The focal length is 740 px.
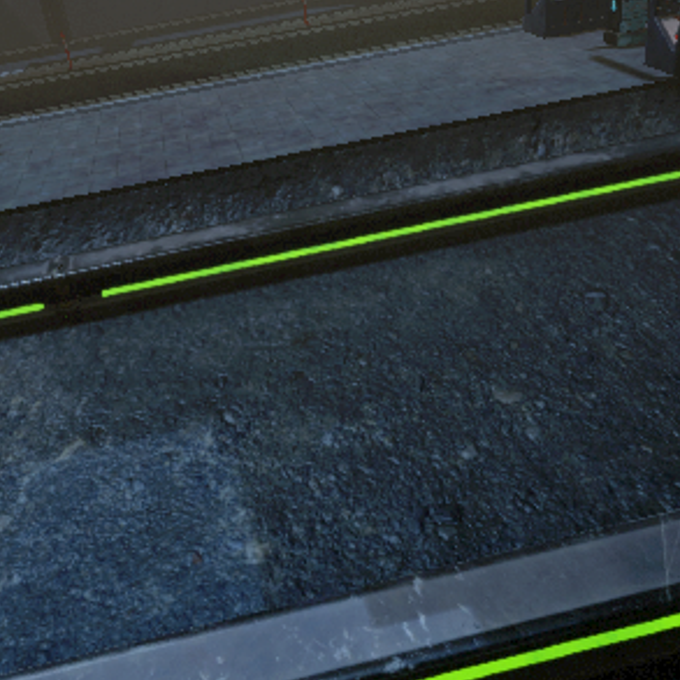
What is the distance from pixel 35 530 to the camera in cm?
701

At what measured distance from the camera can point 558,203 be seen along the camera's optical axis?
37.0 ft

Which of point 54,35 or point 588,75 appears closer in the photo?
point 588,75

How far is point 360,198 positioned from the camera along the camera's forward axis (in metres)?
10.9

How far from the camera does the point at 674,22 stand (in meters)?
13.1

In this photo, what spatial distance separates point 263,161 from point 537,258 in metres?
4.50

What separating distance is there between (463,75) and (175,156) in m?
5.90

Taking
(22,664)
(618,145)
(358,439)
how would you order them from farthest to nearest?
(618,145) → (358,439) → (22,664)

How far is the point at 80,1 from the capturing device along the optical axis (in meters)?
22.6

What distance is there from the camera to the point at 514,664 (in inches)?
210

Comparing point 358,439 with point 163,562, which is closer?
point 163,562

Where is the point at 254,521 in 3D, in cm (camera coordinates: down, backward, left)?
(165, -688, 82)

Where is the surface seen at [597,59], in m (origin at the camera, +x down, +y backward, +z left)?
(-5.33, -14.19, -4.80)

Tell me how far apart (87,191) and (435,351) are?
624 centimetres

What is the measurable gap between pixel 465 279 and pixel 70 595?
6.25m

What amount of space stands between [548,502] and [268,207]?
266 inches

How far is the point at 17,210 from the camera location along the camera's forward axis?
36.6 feet

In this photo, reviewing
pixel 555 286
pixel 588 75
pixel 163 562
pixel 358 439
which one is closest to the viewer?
pixel 163 562

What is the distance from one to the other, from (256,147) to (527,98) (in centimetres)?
469

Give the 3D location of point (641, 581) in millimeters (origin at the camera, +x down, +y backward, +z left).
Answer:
(1585, -5190, -1977)

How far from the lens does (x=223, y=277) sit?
10430mm

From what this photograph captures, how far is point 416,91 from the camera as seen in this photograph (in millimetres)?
13807

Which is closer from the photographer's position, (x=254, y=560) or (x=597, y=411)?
(x=254, y=560)
